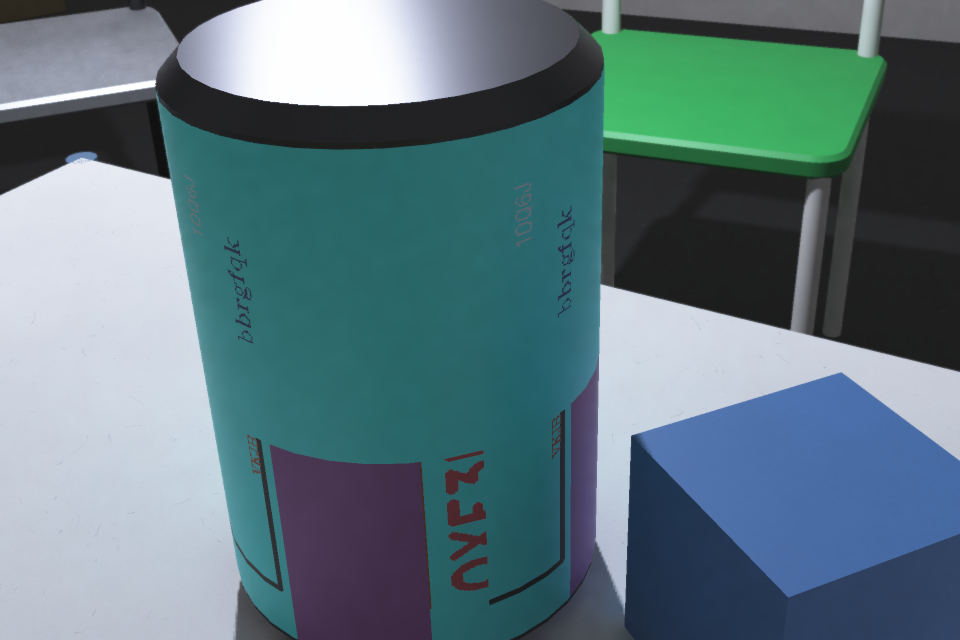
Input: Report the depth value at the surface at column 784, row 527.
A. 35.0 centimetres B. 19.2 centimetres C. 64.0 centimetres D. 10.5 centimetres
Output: B.
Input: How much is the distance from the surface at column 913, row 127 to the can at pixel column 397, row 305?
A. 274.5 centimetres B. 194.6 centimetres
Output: A.
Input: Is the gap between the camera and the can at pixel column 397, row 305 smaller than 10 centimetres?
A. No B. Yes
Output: A.
